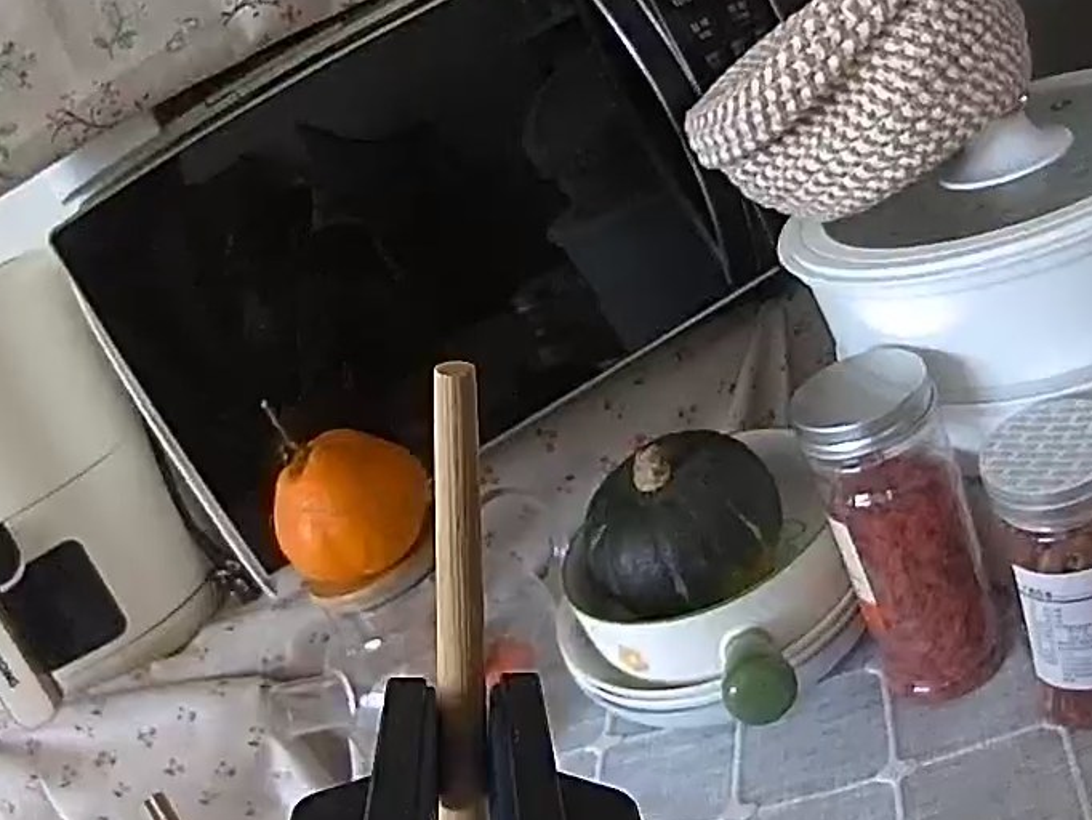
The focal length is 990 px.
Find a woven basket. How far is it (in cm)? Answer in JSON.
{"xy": [910, 47], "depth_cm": 33.2}
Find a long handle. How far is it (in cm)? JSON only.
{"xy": [457, 386], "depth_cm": 13.9}
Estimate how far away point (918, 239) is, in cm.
36.2
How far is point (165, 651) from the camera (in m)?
0.637
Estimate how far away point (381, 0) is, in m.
0.518
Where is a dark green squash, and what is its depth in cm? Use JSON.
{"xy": [679, 530], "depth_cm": 44.3}
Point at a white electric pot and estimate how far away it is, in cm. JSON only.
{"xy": [1087, 249], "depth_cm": 29.6}
